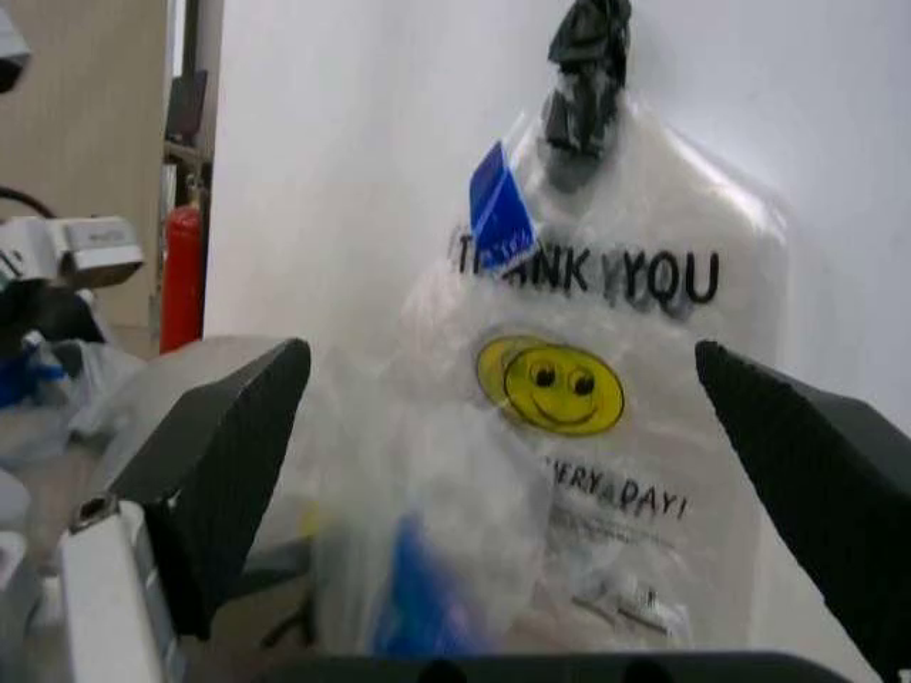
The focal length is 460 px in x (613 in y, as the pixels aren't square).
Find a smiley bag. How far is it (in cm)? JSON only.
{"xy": [612, 249], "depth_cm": 39.7}
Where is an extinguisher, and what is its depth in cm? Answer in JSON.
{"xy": [185, 241], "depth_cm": 94.8}
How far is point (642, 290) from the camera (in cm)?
37.9
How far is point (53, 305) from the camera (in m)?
0.25
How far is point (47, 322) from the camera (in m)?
0.25
